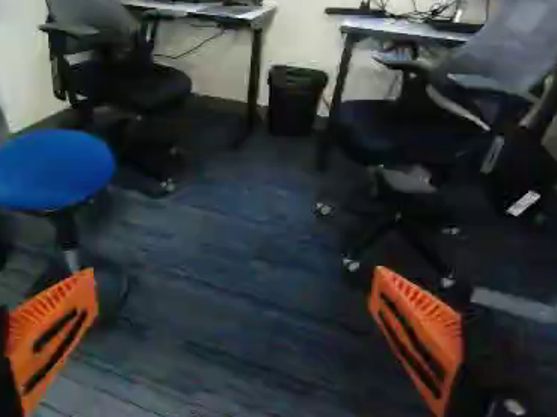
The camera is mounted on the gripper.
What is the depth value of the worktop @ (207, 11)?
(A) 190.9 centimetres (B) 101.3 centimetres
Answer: A
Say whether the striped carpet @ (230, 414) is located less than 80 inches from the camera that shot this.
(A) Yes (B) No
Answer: A
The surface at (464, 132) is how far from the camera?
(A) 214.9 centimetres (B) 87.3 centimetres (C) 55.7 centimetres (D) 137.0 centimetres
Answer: D
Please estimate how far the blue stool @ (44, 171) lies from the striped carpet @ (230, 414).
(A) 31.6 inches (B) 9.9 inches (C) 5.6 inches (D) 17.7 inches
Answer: A
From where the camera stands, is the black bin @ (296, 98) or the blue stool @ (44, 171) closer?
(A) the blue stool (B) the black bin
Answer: A
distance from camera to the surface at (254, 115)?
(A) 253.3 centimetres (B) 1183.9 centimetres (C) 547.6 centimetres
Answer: A
